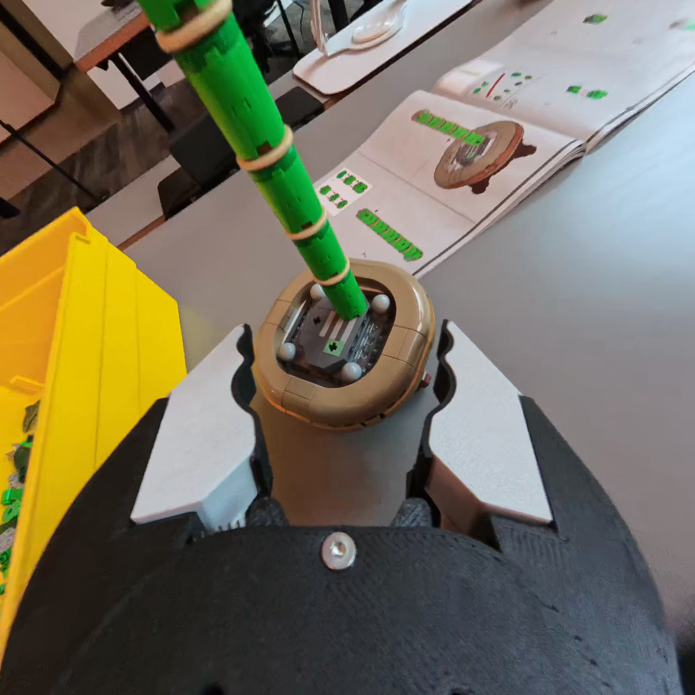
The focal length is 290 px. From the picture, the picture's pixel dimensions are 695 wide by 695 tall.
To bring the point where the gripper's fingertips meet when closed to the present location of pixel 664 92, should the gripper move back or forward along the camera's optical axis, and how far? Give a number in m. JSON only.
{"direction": "forward", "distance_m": 0.058}

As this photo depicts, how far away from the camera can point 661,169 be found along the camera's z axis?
0.19m

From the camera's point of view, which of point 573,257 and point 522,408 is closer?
point 522,408

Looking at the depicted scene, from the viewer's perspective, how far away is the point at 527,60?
0.903ft

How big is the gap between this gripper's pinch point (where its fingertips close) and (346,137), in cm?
27.8

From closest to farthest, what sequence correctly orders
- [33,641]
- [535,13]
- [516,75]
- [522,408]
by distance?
[33,641], [522,408], [516,75], [535,13]

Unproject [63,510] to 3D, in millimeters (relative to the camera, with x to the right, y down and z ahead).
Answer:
(-109, 63, 112)

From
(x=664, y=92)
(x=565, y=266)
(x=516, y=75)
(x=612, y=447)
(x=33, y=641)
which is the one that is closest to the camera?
(x=33, y=641)

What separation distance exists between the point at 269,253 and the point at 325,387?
18.5 centimetres

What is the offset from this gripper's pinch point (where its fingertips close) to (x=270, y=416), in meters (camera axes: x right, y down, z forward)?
(-0.053, 0.063, 0.052)

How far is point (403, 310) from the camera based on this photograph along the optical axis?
5.64 inches

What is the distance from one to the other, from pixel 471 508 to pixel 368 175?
0.30 metres

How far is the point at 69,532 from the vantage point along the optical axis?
0.06 metres

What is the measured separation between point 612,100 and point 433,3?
330mm

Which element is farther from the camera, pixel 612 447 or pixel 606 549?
pixel 612 447

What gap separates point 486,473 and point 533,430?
2.1 cm

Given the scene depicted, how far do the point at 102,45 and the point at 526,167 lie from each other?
1558mm

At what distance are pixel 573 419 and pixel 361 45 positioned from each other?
0.52 meters

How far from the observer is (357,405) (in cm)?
13.1

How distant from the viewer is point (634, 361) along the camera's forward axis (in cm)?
14.8

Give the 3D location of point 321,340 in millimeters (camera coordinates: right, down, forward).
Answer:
(-14, -4, 151)

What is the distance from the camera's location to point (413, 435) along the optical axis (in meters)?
0.17

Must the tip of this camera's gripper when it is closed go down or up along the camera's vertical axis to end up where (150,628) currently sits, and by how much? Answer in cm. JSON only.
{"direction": "down", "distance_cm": 5.5}

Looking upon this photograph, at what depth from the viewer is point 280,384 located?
148 mm

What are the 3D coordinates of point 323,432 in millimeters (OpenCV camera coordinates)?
(-15, 54, 187)

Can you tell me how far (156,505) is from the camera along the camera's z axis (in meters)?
0.06

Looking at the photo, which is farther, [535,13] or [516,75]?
[535,13]
